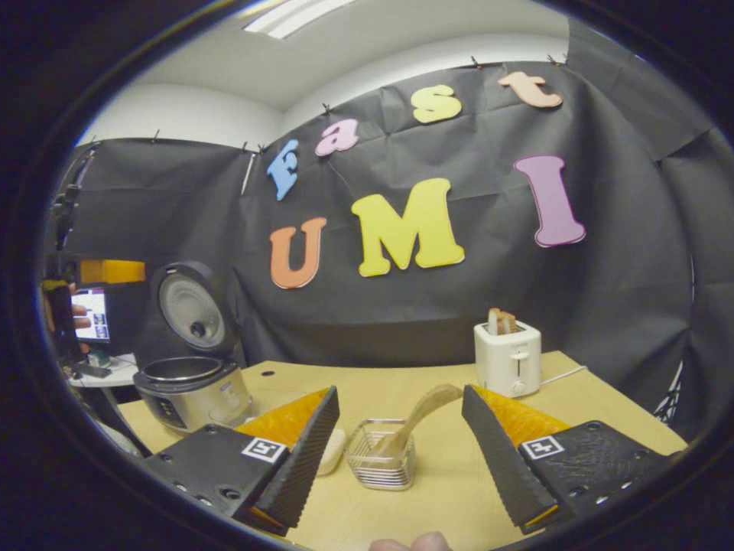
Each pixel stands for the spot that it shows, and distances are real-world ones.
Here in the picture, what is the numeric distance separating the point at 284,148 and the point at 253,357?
133.7 centimetres

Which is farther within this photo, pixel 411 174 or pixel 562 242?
pixel 411 174

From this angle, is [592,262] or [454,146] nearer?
[592,262]

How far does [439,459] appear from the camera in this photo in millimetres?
276

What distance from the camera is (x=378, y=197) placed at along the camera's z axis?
2.797ft

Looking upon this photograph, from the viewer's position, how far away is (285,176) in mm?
1185

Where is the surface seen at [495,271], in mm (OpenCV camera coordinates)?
(350, -20, 630)

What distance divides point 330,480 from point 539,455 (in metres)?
0.358

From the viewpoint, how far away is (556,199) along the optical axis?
53.5cm

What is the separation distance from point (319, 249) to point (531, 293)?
0.765 meters

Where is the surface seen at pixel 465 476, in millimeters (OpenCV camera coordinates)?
(127, 314, 218)

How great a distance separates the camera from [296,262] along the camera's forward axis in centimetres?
104.8

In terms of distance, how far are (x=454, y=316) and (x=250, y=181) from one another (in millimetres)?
1426

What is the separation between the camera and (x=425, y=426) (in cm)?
39.1

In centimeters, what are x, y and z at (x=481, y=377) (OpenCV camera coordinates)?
(26.3, 26.6, 49.6)

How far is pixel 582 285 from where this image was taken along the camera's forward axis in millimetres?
509

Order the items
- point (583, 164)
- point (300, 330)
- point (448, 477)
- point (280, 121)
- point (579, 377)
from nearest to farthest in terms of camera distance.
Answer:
point (448, 477)
point (579, 377)
point (583, 164)
point (300, 330)
point (280, 121)

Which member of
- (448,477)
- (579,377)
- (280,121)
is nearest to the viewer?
(448,477)

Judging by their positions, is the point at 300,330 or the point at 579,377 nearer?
the point at 579,377

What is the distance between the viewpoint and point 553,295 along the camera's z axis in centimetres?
55.6

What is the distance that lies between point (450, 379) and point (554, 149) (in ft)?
2.819

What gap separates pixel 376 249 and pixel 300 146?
0.881 meters

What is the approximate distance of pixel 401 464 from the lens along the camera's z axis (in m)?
0.221
